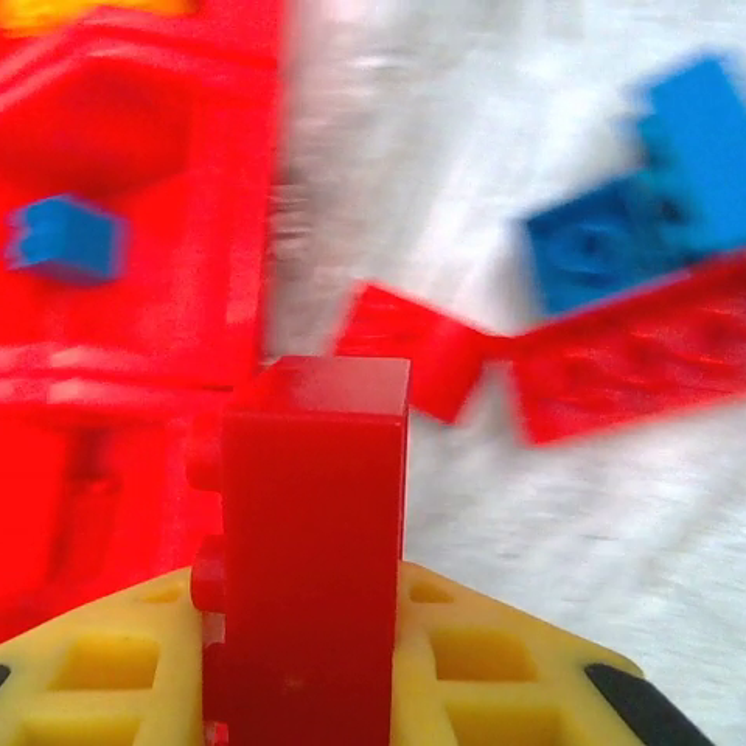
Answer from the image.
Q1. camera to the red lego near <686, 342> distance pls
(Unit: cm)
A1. 14.5

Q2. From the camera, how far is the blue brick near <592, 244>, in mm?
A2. 160

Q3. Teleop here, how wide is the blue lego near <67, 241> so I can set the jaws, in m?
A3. 0.048

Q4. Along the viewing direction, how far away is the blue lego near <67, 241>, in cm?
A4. 28.7

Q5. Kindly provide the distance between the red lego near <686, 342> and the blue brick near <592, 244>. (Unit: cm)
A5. 3.4

